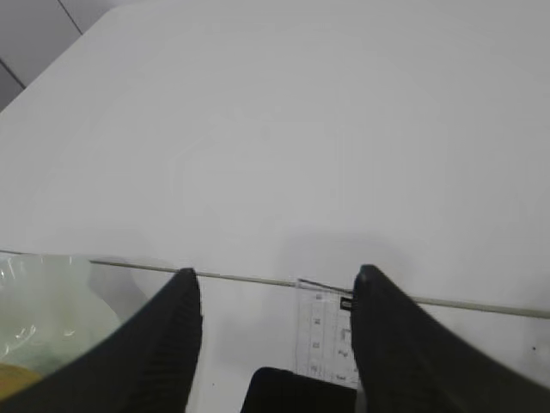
the point at (353, 25)/the point at (27, 108) closer to camera: the point at (353, 25)
3D dist the point at (31, 398) to the point at (111, 317): 24 cm
true distance the point at (453, 127) to the point at (411, 249): 13 cm
dist the point at (353, 25) to the point at (468, 57): 17 cm
farther from camera (the point at (111, 317) vs the point at (31, 398)): the point at (111, 317)
the point at (468, 57) distance to camera: 42 cm
the point at (453, 127) distance from lens: 37 cm
viewer distance to the point at (411, 249): 30 cm
